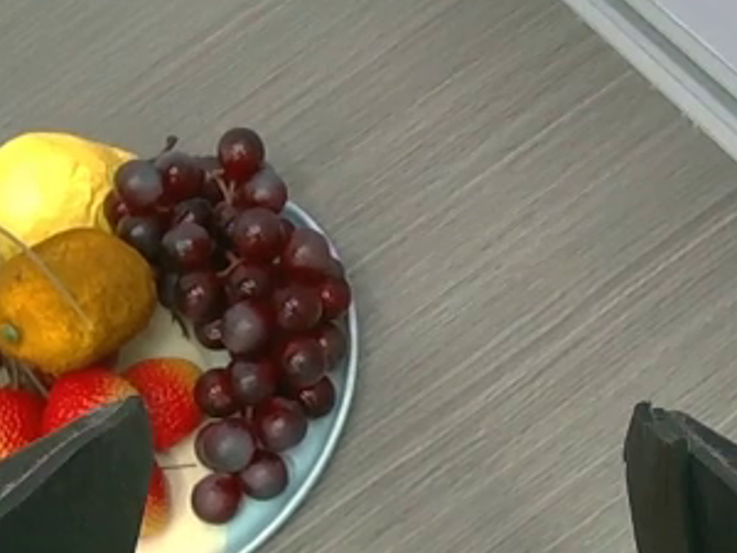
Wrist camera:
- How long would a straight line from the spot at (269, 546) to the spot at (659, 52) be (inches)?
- About 11.5 inches
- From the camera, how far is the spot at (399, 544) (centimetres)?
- About 37.4 centimetres
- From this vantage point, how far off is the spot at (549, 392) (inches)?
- About 15.2 inches
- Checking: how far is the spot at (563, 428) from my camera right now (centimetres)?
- About 37.7 centimetres
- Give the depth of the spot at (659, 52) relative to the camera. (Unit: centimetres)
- About 46.3 centimetres
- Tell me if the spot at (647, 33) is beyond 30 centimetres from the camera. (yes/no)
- Yes
